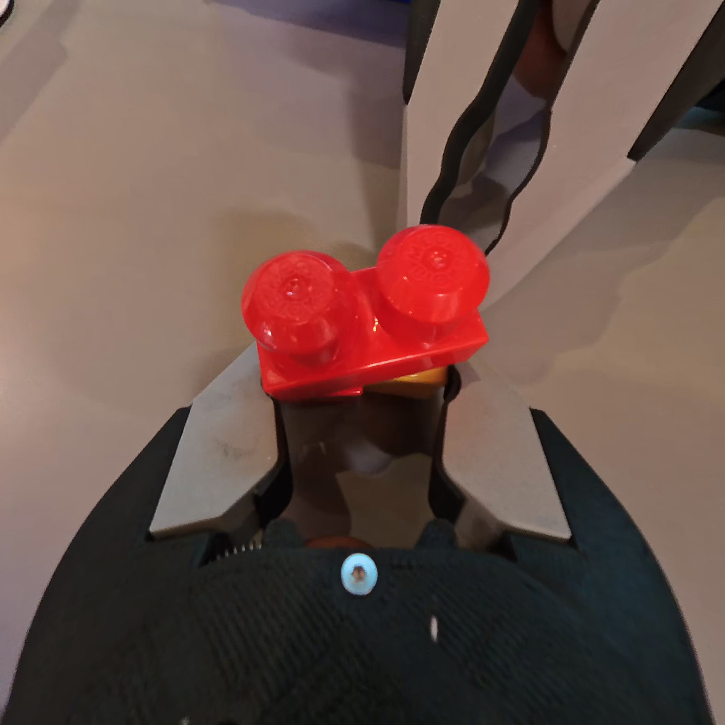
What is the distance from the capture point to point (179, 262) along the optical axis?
0.534 ft

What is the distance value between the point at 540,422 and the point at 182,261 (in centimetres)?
18.0

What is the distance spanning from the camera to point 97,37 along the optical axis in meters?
0.200

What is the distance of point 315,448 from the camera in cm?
14.1

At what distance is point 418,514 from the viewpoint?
135mm

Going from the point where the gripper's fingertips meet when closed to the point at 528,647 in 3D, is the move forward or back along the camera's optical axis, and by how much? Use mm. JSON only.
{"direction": "back", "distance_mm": 110}

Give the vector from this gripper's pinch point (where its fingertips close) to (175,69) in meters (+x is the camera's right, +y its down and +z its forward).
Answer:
(-0.119, -0.172, 0.041)

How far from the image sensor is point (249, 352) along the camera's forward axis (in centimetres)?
11.4

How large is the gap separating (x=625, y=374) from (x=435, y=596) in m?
0.159

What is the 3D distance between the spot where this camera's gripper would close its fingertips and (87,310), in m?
0.142

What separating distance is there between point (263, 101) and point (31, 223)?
0.491 feet

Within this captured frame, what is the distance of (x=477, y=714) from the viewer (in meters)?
0.037

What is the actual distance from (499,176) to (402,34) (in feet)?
0.412

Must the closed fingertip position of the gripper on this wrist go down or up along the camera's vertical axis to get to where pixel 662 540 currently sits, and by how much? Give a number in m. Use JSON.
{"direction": "down", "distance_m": 0.092}

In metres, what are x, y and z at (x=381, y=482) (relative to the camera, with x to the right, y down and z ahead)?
(0.008, 0.054, 0.138)

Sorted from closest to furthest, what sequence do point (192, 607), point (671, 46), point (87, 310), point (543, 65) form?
point (192, 607)
point (671, 46)
point (543, 65)
point (87, 310)

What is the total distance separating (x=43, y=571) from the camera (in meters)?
0.128

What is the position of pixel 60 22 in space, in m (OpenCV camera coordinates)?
(-0.201, -0.227, 0.203)

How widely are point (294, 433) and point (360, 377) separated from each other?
70 mm

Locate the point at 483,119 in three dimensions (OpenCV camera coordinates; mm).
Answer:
(43, -85, 107)

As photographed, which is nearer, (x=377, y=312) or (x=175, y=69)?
(x=377, y=312)

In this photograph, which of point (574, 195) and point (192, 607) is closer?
point (192, 607)

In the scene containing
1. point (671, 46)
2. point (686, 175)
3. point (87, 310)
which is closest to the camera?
point (671, 46)

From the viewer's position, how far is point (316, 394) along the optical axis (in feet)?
0.309

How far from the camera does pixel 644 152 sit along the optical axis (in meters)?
0.079

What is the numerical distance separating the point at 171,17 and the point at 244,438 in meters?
0.298
